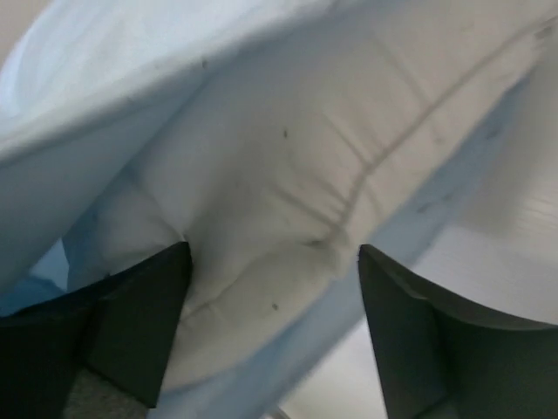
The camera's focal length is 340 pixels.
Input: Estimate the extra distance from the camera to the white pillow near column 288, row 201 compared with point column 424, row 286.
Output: roughly 0.04 meters
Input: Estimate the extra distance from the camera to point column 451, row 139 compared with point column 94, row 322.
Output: roughly 0.10 meters
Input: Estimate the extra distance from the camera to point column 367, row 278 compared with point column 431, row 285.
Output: roughly 0.04 meters
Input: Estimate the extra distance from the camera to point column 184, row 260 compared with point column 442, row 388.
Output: roughly 0.07 meters
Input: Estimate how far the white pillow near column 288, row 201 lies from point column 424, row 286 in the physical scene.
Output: roughly 0.06 meters
